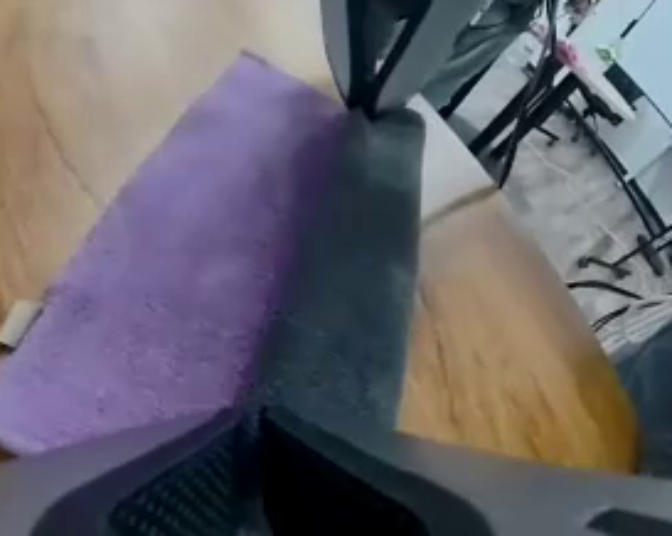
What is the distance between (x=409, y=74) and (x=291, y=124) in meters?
0.072

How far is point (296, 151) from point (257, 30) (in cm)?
14.0

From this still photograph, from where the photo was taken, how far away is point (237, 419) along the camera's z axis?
0.103 meters

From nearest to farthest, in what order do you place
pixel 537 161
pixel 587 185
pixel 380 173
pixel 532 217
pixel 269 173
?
pixel 269 173 → pixel 380 173 → pixel 532 217 → pixel 537 161 → pixel 587 185

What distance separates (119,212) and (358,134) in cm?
13.8

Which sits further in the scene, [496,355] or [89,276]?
[496,355]

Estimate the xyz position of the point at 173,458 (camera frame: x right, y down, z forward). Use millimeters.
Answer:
(-35, 45, 76)

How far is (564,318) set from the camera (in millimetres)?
252

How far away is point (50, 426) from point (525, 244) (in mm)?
297

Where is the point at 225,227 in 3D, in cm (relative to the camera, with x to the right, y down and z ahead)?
(-4.5, -1.7, 14.7)

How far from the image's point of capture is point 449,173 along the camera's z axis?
0.267 metres

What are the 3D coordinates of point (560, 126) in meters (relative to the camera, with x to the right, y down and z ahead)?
(2.196, -1.285, 3.297)

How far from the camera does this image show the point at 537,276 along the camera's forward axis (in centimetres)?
25.8

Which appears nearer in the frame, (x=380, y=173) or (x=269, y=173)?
(x=269, y=173)

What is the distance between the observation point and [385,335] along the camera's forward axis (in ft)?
0.493

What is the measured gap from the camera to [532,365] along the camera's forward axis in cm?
20.9

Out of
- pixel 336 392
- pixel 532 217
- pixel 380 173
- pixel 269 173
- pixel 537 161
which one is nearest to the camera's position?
pixel 336 392

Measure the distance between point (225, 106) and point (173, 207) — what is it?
8.0 cm

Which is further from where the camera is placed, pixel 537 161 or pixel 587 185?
pixel 587 185

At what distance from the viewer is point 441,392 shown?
0.166 metres

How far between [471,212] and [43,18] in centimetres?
31.1

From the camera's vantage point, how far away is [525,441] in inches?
7.01

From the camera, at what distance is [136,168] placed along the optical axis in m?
0.139
